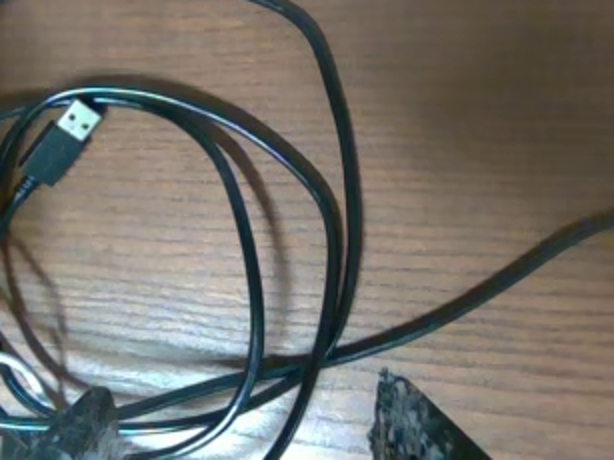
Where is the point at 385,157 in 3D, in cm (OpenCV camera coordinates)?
(2.6, -2.5, 22.9)

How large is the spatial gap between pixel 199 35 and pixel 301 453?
0.154 metres

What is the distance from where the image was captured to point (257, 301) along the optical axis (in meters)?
0.224

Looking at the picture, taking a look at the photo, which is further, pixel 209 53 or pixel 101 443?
pixel 209 53

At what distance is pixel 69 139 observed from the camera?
228 millimetres

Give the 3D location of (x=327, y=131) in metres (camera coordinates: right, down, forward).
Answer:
(0.006, -0.035, 0.231)

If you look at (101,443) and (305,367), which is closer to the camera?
(101,443)

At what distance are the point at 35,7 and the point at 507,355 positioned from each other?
0.214 meters

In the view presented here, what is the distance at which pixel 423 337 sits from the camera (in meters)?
0.227

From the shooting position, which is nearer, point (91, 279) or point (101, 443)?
point (101, 443)

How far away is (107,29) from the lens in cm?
23.6

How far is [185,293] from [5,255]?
73mm

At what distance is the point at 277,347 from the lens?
0.230 metres

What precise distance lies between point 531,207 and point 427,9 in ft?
0.250

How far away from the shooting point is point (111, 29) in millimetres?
236

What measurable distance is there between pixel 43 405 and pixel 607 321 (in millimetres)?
200

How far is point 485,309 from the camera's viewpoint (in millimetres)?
226

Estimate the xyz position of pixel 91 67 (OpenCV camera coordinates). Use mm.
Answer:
(-82, -62, 237)

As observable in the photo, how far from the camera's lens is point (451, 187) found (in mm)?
228

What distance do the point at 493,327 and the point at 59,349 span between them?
15.5 cm

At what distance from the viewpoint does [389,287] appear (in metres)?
0.228
